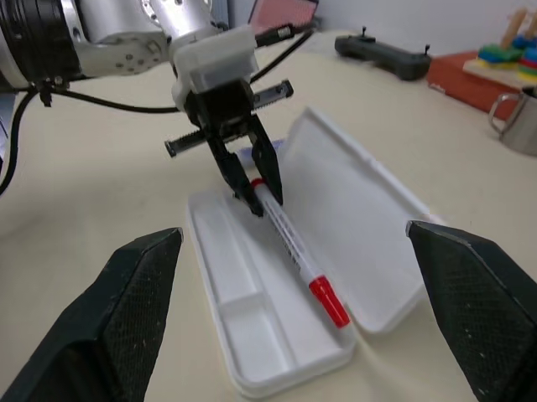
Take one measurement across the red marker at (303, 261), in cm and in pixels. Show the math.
Real span ≈ 13.6 cm
Edge pixels: (252, 182), (344, 326)
Span in pixels = √((344 - 252)² + (326 - 182)²) = 171 px
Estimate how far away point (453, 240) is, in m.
0.08
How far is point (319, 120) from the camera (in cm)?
28.1
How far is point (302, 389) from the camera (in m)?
0.21
